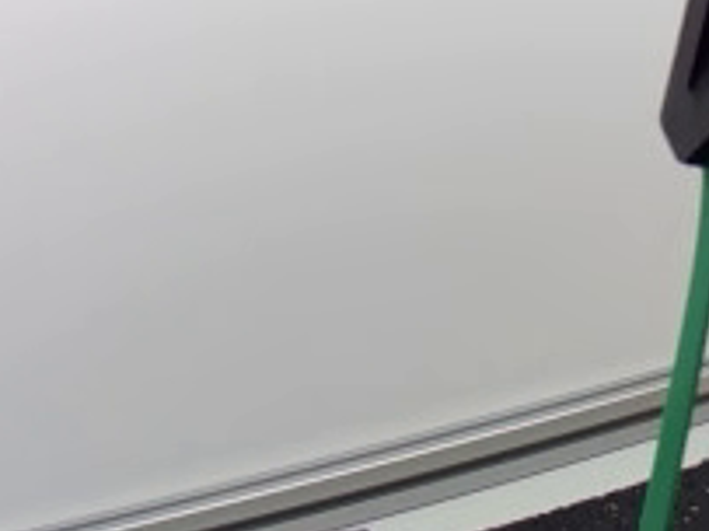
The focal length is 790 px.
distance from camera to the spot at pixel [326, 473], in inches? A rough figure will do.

21 inches

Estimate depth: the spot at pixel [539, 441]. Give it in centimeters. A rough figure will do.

54 centimeters

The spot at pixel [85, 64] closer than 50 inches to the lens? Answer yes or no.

yes

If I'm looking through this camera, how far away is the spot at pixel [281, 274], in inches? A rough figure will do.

21 inches

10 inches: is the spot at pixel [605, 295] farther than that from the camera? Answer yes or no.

yes

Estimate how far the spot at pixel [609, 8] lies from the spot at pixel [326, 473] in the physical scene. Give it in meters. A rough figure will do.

0.39 meters

